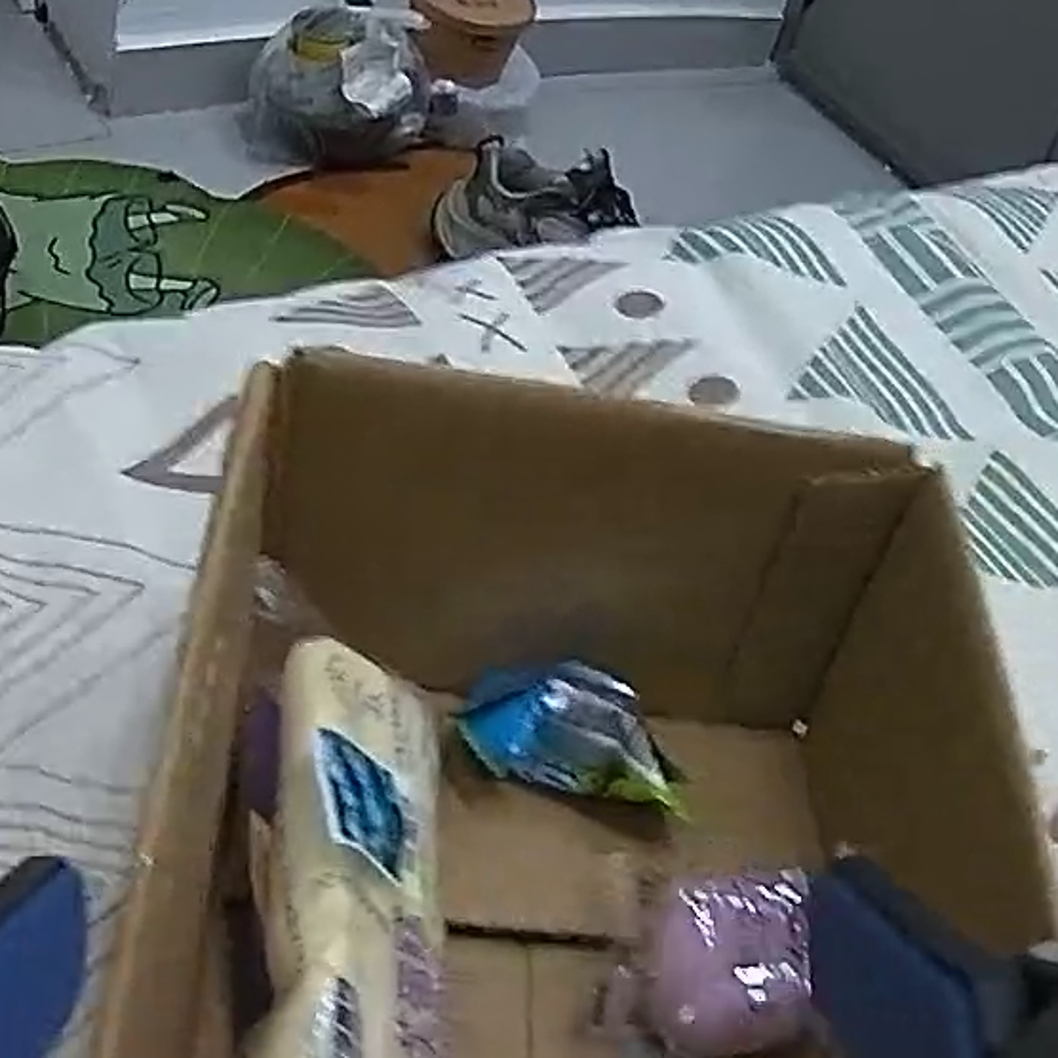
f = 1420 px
Would a hand coming straight in from the right edge of the frame pass the blue-green packet at <571, 731>'s horizontal position before reaching the long pale roll's?
yes
If I put my fingers on the left side of the purple packet at <724, 960>, from the camera's view, are they between the purple packet at <724, 960> and the long pale roll?
yes
Looking from the bottom of the picture upward, is the long pale roll seen earlier than the blue-green packet at <571, 731>?
yes
